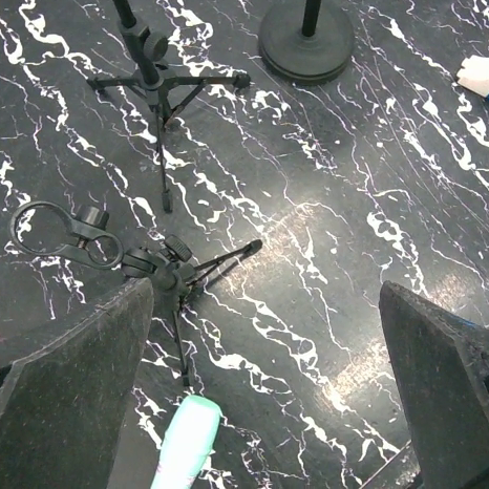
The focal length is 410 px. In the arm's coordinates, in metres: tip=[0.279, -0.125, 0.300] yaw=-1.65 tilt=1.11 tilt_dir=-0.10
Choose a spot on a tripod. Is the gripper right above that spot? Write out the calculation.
Tripod: pixel (155, 79)
Going straight down, the gripper lands at: (253, 322)
Offset right in the picture ≈ -0.094 m
Offset up in the picture ≈ 0.213 m
Picture right, in the arm's axes = (cos(yaw), sin(yaw)) = (cos(-1.65), sin(-1.65)) = (-0.079, -0.997)
Picture up, in the arm's axes = (-sin(yaw), cos(yaw)) = (0.997, -0.079)
Move = offset right * picture right + offset up * picture up = -0.094 * (-0.079, -0.997) + 0.213 * (0.997, -0.079) = (0.220, 0.077) m
Target = tip + move = (0.279, -0.125) + (0.220, 0.077) = (0.499, -0.048) m
Length of the move = sqrt(0.220^2 + 0.077^2) = 0.233 m
Lined up (within 0.02 m)? 0.233 >= 0.02, so no
